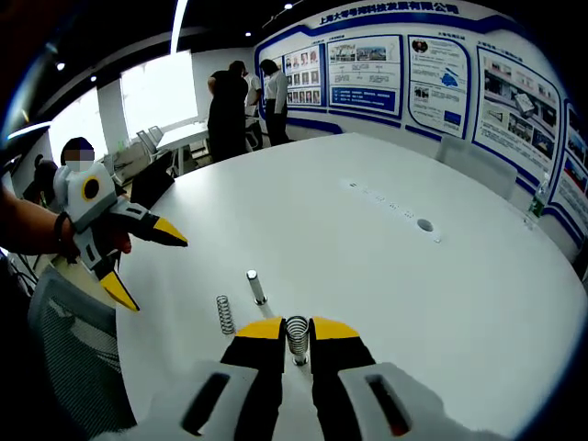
Find the real distance, not the image one, between the point at (401, 124) and the point at (191, 83). (in m) Answer: approx. 4.14 metres
What's the depth to the point at (346, 313), in m? Answer: approx. 0.22 metres
What is the depth value of the point at (146, 140), in m? Answer: approx. 1.62 metres
Quick check: how far is the point at (346, 313) from the point at (146, 140), in m? Answer: approx. 2.61 metres
Distance of the point at (343, 149) from the lens, in m? Answer: approx. 0.74 metres
Range to the point at (191, 83), in m? Answer: approx. 2.85 metres
